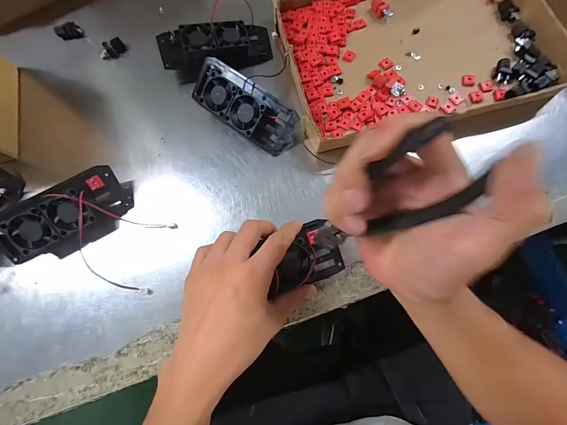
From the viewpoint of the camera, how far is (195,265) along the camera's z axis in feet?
0.816

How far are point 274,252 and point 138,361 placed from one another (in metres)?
0.184

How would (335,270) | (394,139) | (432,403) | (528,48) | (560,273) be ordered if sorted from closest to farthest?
(394,139)
(335,270)
(528,48)
(432,403)
(560,273)

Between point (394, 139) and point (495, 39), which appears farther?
point (495, 39)

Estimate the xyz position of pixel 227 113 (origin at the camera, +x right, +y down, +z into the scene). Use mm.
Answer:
(-64, -114, 314)

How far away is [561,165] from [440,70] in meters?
0.175

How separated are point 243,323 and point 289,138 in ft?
0.692

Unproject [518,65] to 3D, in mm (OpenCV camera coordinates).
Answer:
(282, -176, 327)

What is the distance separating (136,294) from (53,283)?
97 mm

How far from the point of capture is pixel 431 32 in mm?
358

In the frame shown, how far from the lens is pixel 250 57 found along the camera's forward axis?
357 millimetres

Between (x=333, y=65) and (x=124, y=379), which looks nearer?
(x=124, y=379)

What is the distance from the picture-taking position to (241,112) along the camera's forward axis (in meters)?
0.310

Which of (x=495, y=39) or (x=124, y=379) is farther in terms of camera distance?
(x=495, y=39)

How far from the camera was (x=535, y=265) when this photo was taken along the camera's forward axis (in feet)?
2.556

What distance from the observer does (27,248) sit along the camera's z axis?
0.283 m

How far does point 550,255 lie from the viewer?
75.4 cm

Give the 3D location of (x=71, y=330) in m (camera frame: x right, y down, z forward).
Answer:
(-0.218, 0.122, 0.280)

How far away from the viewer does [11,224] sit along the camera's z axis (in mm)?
276

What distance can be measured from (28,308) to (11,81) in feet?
0.981

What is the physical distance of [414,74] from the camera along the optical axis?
34.3 centimetres

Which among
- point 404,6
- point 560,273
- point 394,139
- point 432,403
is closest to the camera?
point 394,139

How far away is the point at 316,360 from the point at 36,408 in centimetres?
38.7
